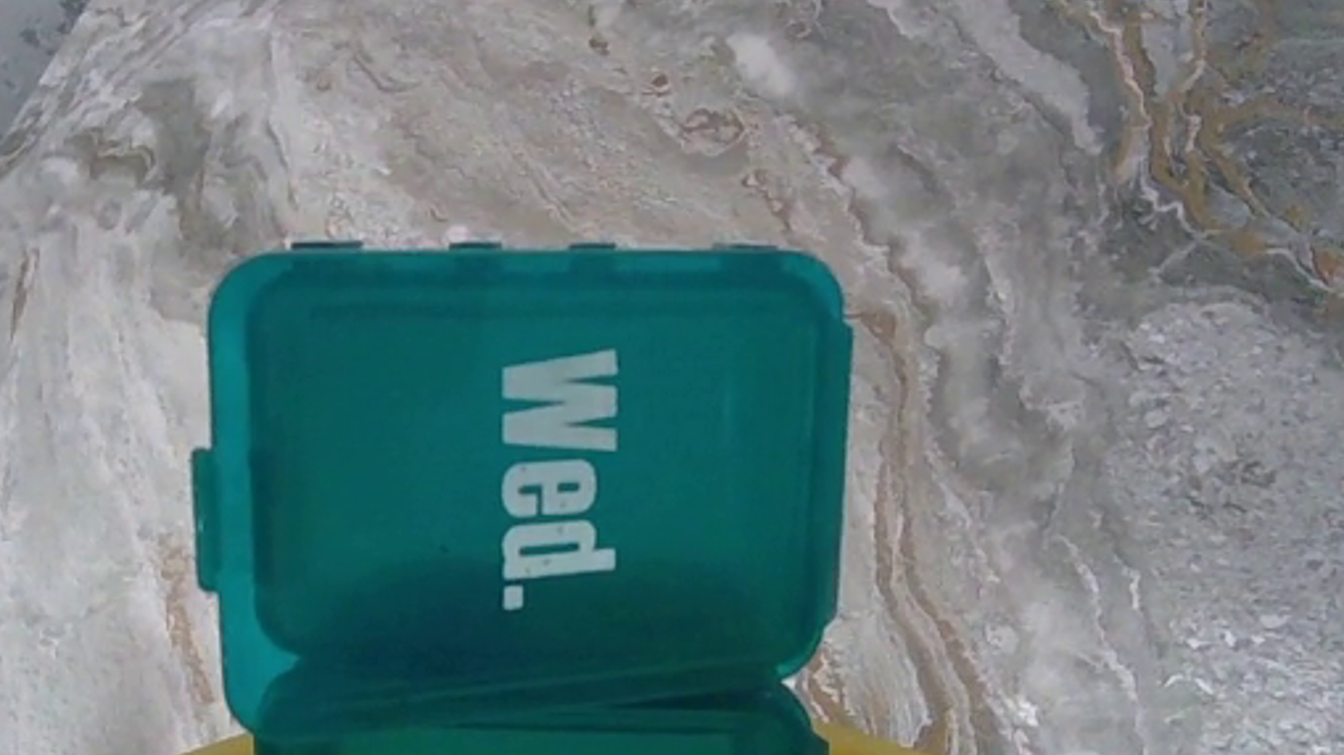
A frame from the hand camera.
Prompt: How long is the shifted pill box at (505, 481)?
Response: About 43 millimetres

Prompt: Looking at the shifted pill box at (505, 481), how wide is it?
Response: About 31 millimetres

